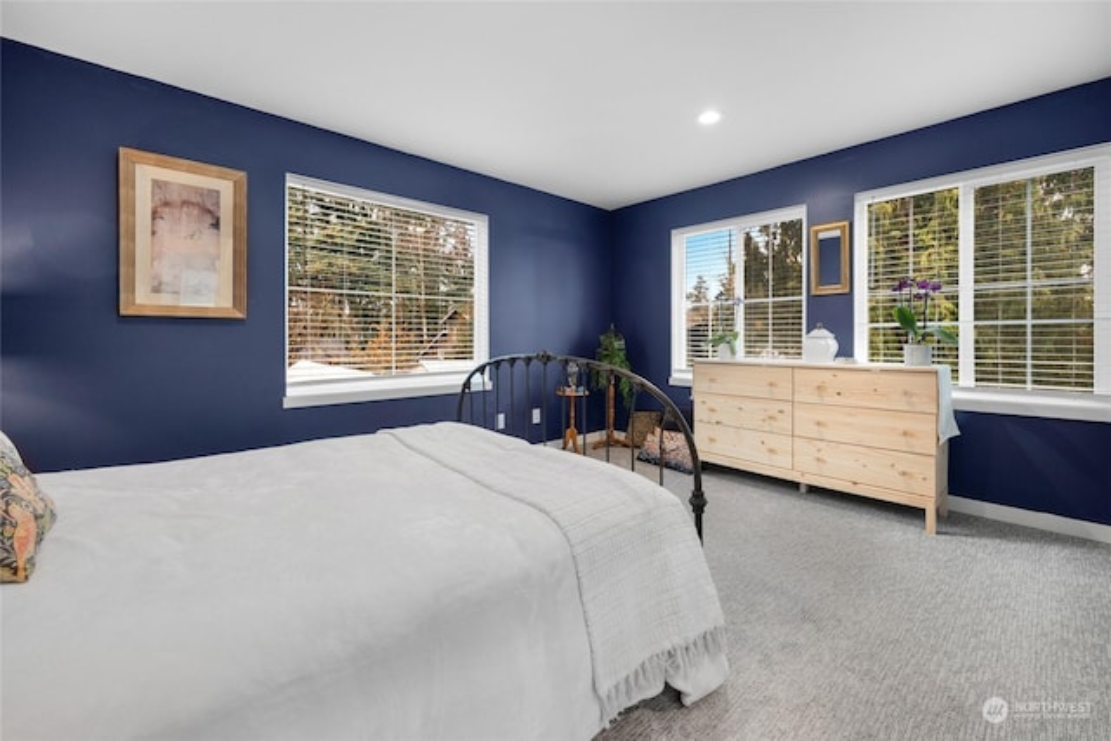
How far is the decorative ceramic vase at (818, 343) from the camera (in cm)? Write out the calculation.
Opposite edges: (820, 322), (820, 363)
Physical span ≈ 30.2 cm
Apparent span = 363 − 322 = 41 px
Focal length ≈ 510 px
Depth = focal length × physical span / apparent span = 510 × 30.2 / 41 = 375.7 cm
